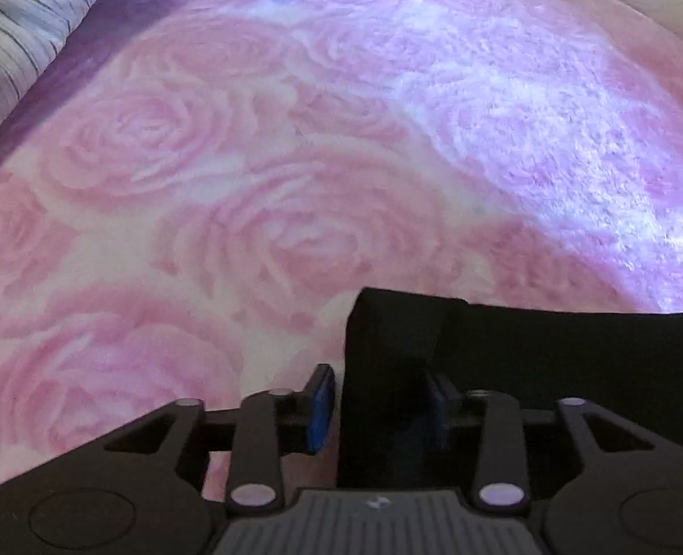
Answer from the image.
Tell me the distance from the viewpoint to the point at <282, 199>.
21.2 centimeters.

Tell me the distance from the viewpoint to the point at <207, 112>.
23.4 centimeters.

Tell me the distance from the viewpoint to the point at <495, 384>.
16.8 centimeters.

